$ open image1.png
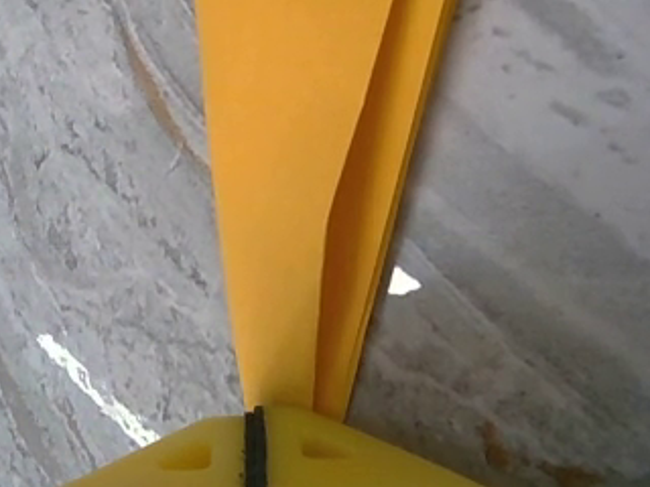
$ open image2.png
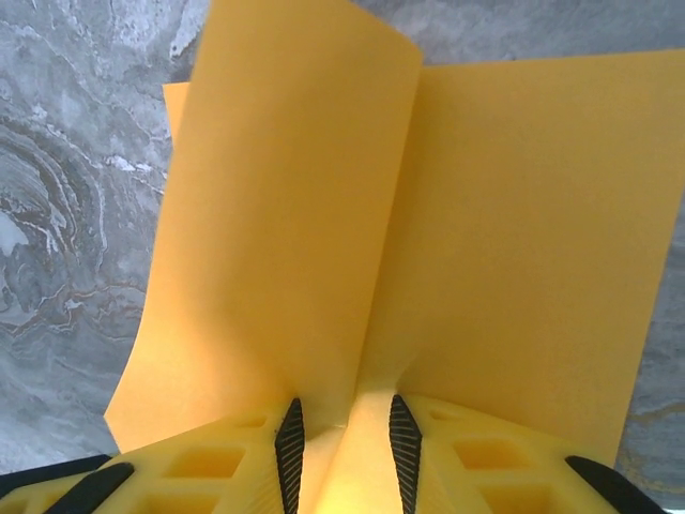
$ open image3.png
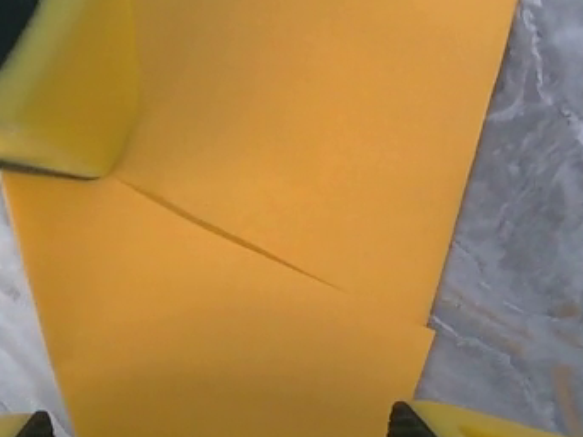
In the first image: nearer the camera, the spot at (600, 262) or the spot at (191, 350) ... the spot at (600, 262)
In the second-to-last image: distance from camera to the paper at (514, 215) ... 66mm
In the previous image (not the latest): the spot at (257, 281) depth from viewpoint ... 93mm
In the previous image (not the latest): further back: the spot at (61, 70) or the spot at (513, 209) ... the spot at (61, 70)
